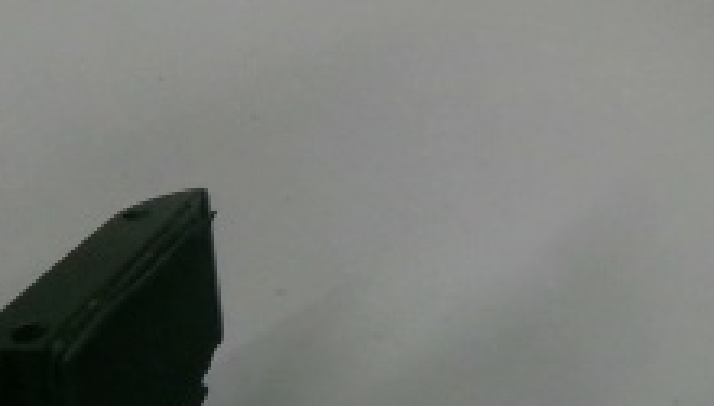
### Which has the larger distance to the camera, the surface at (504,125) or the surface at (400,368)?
surface at (504,125)

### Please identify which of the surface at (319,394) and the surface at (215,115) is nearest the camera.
surface at (319,394)

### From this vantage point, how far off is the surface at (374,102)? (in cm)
15

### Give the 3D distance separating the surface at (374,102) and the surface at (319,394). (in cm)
6

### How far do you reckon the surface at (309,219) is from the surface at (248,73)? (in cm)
4

